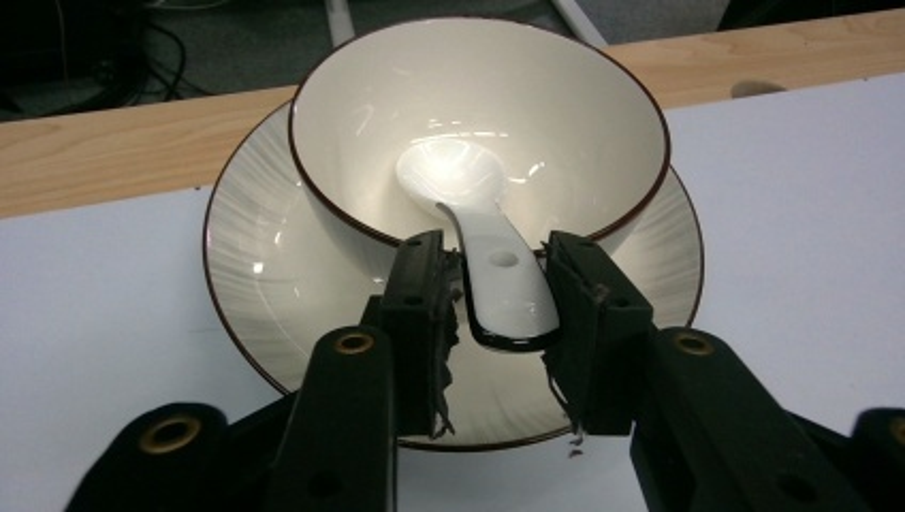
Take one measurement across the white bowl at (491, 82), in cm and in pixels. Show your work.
Real size ≈ 11.1 cm
Edge pixels: (291, 121), (668, 143)
Apparent size = √((668 - 291)² + (143 - 121)²) = 378 px
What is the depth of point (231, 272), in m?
0.16
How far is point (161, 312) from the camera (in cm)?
17.6
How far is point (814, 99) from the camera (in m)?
0.28
